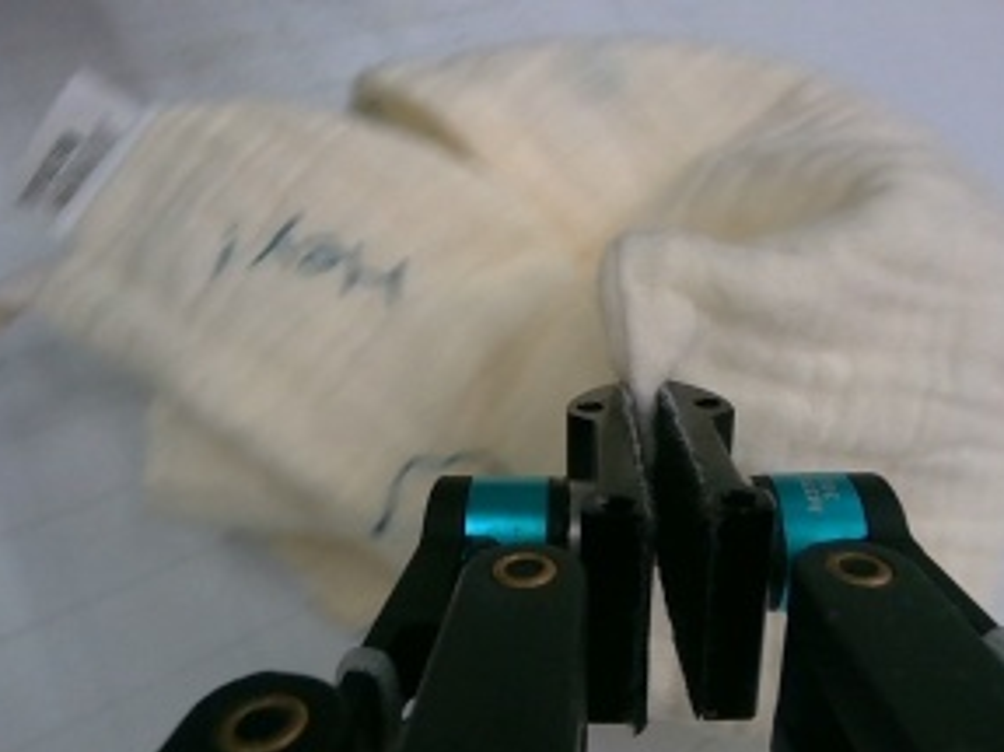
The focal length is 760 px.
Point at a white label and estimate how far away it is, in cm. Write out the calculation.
Location: (92, 127)
Endpoints: (36, 209), (117, 87)
Span in the image = √((117 - 36)² + (209 - 87)²) = 146 px
Actual span ≈ 2.7 cm
Depth = focal length × actual span / span in the image = 760 × 2.7 / 146 = 14.1 cm
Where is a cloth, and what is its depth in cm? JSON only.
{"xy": [582, 215], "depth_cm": 13.8}
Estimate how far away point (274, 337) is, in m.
0.098
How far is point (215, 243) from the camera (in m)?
0.111
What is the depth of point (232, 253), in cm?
11.0
